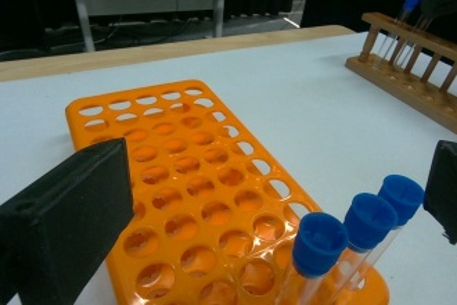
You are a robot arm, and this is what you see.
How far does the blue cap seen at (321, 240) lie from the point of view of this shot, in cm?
I'd say 9.8 cm.
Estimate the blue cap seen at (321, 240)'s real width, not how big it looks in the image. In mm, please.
My estimate is 14 mm.
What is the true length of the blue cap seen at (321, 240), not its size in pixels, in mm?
Roughly 21 mm.
